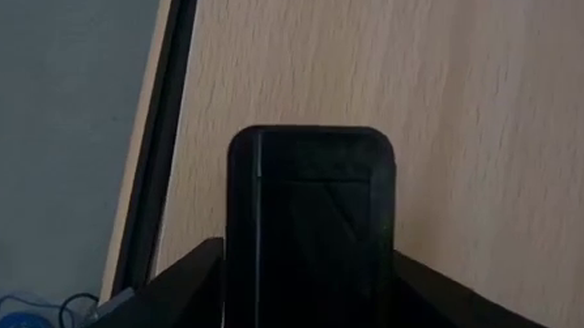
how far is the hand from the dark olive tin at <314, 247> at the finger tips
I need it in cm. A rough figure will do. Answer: That's about 4cm.
